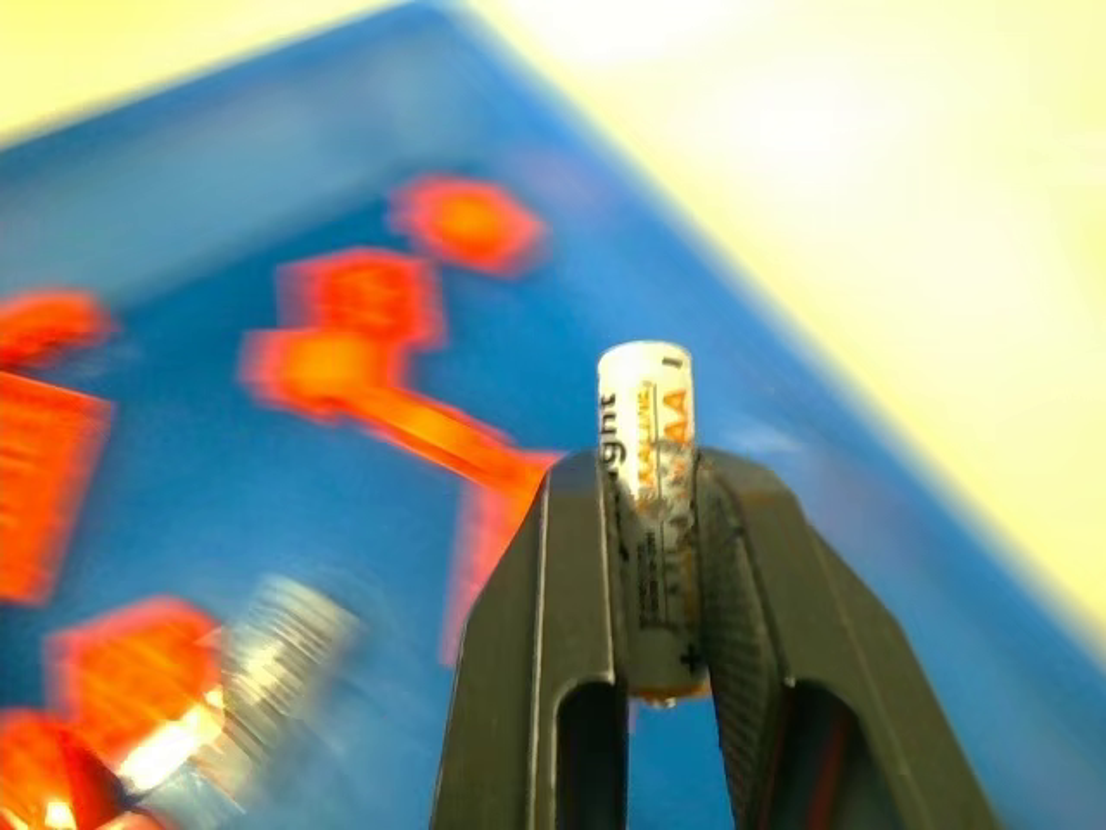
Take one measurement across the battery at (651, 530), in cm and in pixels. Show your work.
True size ≈ 4.6 cm
Endpoints: (643, 341), (659, 702)
Size in the image = √((659 - 643)² + (702 - 341)²) = 361 px
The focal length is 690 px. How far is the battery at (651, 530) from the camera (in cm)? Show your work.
Distance from the camera = focal length × true size / size in the image = 690 × 4.6 / 361 = 8.8 cm
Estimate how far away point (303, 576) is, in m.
0.18
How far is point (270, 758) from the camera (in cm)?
15.8
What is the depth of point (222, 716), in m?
0.16
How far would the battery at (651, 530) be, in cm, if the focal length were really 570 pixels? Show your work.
Distance from the camera = focal length × true size / size in the image = 570 × 4.6 / 361 = 7.3 cm
